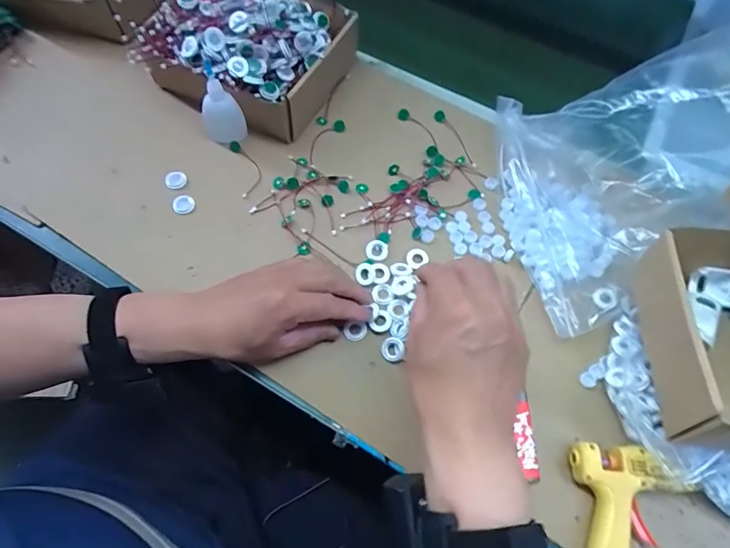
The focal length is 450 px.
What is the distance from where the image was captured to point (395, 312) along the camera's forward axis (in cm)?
46.1

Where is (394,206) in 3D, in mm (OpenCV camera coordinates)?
(33, -77, 512)

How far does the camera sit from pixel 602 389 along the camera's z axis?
43.0cm

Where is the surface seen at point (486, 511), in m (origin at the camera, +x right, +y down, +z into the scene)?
(0.072, 0.142, 0.271)

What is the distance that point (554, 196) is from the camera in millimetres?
524

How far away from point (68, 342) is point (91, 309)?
3.3cm

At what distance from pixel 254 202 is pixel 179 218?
3.33 inches

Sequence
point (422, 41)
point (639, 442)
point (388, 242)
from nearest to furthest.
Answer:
point (639, 442), point (388, 242), point (422, 41)

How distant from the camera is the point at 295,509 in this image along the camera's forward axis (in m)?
0.519

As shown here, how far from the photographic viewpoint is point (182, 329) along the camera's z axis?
0.389 meters

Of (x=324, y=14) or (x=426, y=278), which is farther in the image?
(x=324, y=14)

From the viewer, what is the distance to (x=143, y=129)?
607mm

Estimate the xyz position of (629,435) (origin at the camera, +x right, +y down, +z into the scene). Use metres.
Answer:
(0.239, 0.146, 0.410)

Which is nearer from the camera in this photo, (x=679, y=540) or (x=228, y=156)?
(x=679, y=540)

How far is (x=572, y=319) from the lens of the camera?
0.447 m

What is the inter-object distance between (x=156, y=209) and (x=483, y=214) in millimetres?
367

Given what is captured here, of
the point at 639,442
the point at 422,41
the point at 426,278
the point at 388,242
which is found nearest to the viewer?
the point at 426,278

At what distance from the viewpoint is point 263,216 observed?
20.23 inches

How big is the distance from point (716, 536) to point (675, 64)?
47.5 centimetres

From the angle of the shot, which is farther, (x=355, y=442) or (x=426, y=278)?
(x=355, y=442)

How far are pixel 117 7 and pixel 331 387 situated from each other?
0.496 meters

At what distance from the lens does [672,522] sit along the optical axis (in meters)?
0.387

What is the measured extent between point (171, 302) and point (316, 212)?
184 mm
